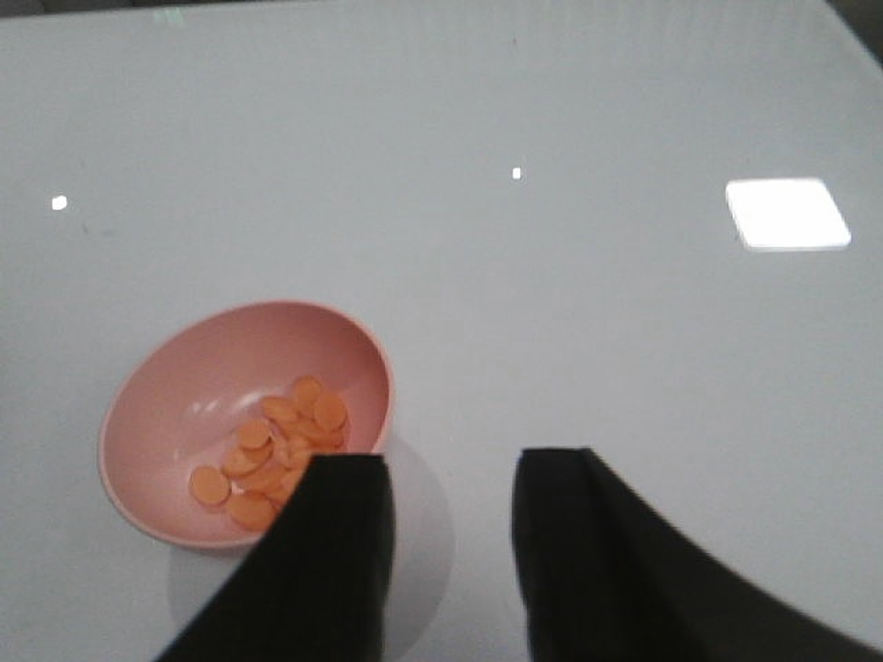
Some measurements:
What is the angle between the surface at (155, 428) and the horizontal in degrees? approx. 69°
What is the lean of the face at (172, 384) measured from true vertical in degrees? approx. 18°
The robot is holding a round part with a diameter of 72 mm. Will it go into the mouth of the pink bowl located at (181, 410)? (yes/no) yes
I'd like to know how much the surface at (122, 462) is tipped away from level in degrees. approx. 74°
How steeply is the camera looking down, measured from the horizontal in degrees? approx. 49°
